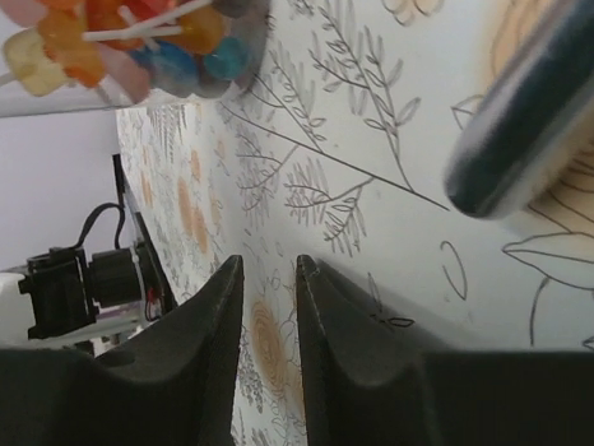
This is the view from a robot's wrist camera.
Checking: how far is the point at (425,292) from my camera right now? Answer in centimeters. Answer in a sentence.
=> I'd estimate 10.2 cm.
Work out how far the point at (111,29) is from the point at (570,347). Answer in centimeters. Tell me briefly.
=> Looks like 12.5 cm.
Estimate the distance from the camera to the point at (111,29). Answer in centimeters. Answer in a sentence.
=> The camera is 12.8 cm from the point at (111,29).
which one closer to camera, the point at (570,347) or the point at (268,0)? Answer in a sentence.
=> The point at (570,347) is the nearer one.
